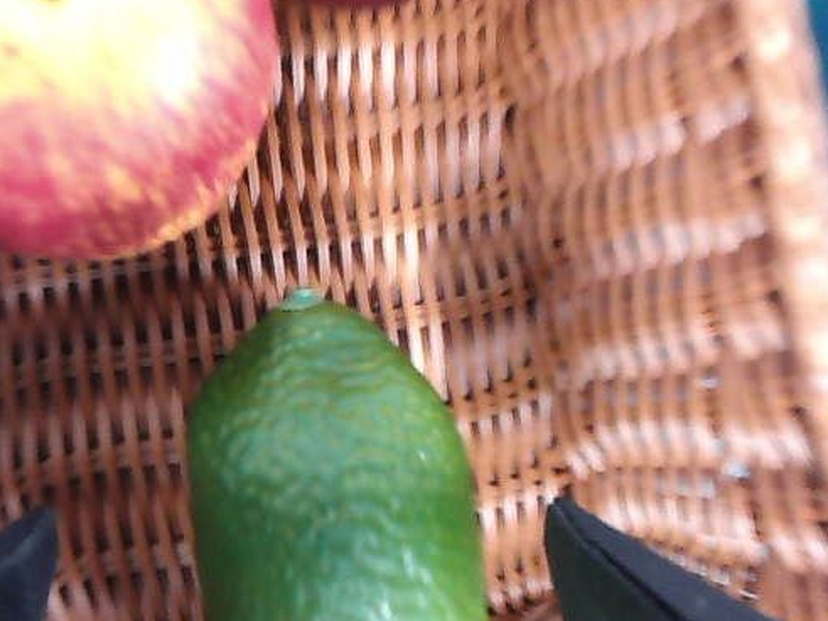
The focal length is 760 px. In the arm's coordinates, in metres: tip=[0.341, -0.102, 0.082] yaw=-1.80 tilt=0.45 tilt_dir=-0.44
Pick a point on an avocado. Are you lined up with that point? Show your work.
Avocado: at (334, 523)
Where the gripper would land: (310, 524)
Error right in the picture: about 0.004 m
Error up in the picture: about 0.001 m
Picture right, in the arm's axes = (cos(yaw), sin(yaw)) = (cos(-1.80), sin(-1.80)) = (-0.227, -0.974)
Picture up, in the arm's axes = (-sin(yaw), cos(yaw)) = (0.974, -0.227)
Move = error right * picture right + error up * picture up = 0.004 * (-0.227, -0.974) + 0.001 * (0.974, -0.227) = (0.000, -0.004) m
New position = tip + move = (0.341, -0.102) + (0.000, -0.004) = (0.341, -0.106) m
Length of the move = sqrt(0.000^2 + (-0.004)^2) = 0.004 m
Lined up (within 0.02 m)? 0.004 < 0.02, so yes
